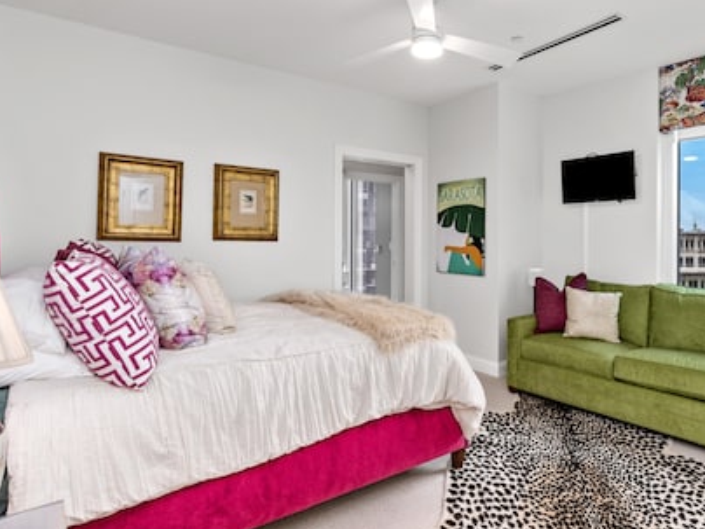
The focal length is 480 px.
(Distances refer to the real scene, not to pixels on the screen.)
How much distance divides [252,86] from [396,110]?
140cm

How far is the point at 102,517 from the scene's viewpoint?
5.82ft

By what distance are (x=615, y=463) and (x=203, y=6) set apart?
3.52m

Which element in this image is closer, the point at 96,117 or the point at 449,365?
the point at 449,365

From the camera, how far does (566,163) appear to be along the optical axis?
161 inches

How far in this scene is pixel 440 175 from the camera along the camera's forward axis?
467 cm

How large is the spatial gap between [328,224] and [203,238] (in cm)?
102

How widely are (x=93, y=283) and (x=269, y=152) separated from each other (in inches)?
94.0

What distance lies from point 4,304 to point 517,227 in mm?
3779

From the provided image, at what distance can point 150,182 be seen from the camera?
3.60 m

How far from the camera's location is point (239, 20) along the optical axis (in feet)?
10.3

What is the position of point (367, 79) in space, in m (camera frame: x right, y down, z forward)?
(0.15, -1.59, 4.10)

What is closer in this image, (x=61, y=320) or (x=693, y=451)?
(x=61, y=320)

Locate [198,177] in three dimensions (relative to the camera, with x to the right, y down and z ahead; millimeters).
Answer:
(-1093, -651, 3766)

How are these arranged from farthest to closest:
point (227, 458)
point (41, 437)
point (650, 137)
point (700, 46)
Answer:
point (650, 137) → point (700, 46) → point (227, 458) → point (41, 437)

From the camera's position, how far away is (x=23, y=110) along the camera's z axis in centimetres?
324

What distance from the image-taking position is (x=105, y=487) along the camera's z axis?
1.74 metres

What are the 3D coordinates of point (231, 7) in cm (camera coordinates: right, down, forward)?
(-70, -154, 298)

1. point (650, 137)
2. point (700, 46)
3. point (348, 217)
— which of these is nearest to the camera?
point (700, 46)

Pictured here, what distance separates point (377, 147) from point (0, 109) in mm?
2662

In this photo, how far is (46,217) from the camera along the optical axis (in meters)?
3.33

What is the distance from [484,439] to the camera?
294cm
